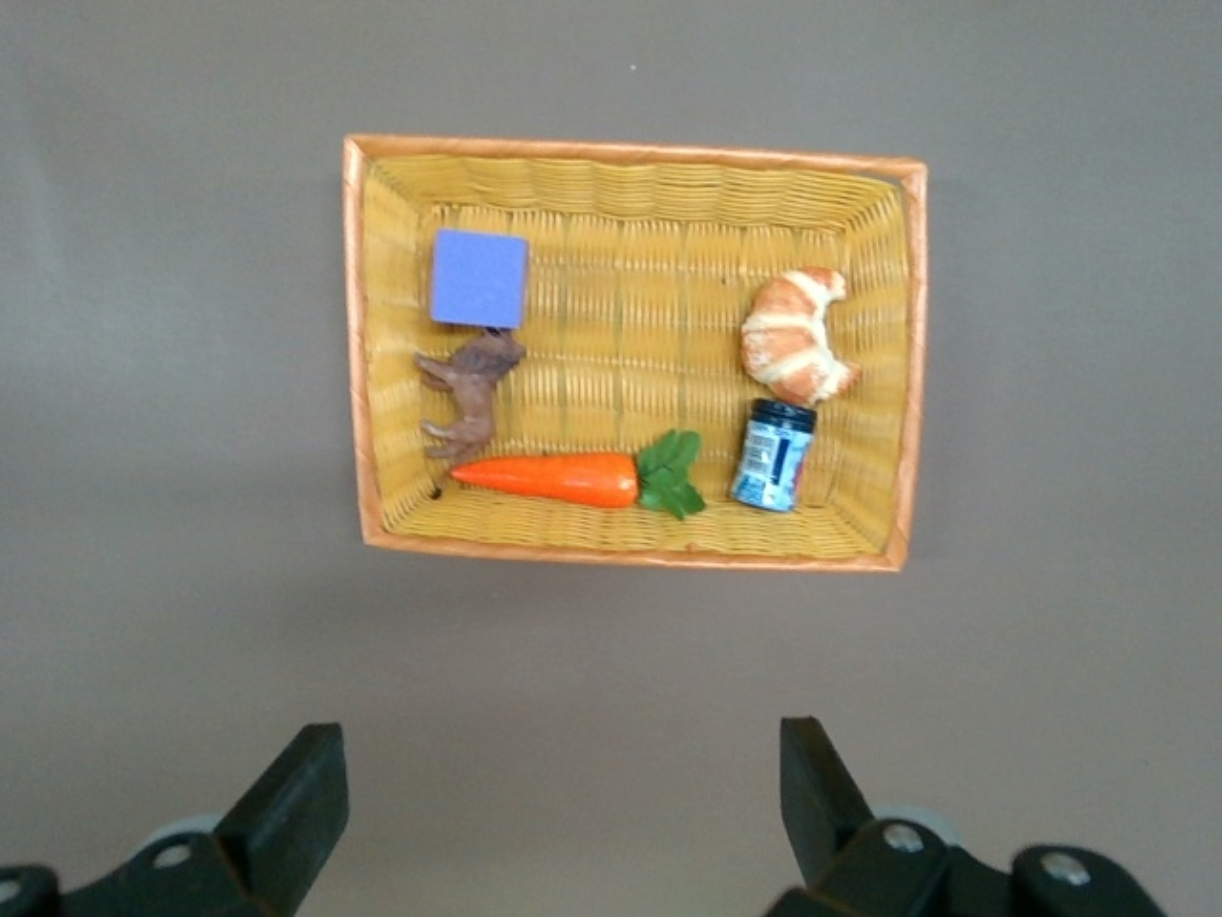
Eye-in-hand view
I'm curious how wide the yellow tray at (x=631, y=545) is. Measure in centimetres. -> Approx. 28.1 cm
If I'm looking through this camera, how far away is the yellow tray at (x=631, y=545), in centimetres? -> Approx. 53.8 cm
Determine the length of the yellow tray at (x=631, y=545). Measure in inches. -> Approx. 15.5 in
